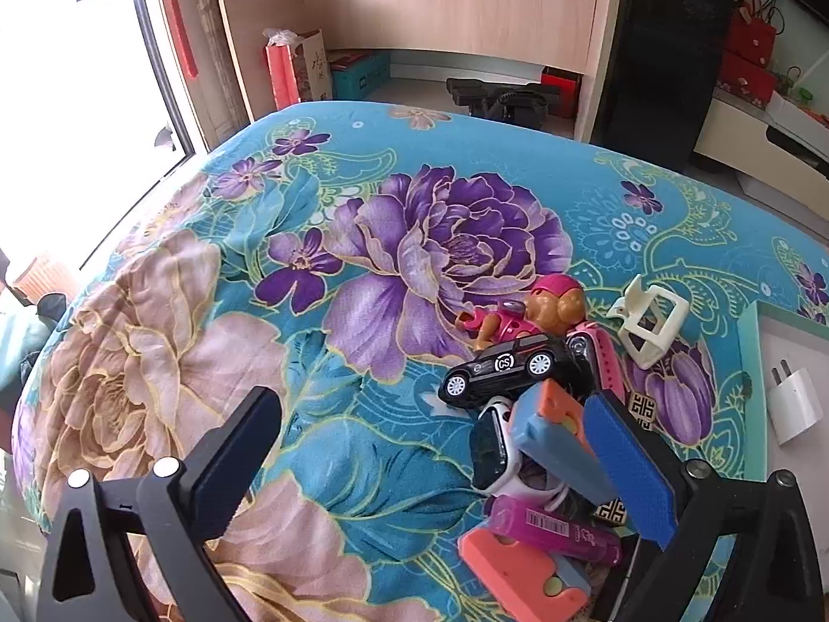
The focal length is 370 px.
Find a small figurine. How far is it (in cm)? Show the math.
Pixel: (556, 305)
Edge pixels: (475, 341), (583, 292)
Apparent span = √((583 − 475)² + (341 − 292)²) = 119 px
Physical span ≈ 6.9 cm
Depth = focal length × physical span ÷ apparent span = 370 × 6.9 ÷ 119 = 21.5 cm
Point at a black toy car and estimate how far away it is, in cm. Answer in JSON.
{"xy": [506, 369], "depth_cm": 16.6}
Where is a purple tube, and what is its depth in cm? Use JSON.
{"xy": [513, 519], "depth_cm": 12.8}
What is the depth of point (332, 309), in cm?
24.0
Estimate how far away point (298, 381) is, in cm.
20.5
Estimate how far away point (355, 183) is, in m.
0.32
